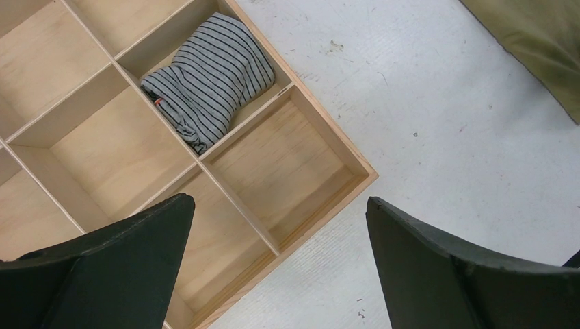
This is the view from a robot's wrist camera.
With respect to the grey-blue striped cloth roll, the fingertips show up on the right side of the frame.
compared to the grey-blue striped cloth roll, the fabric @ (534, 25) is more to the right in this shot.
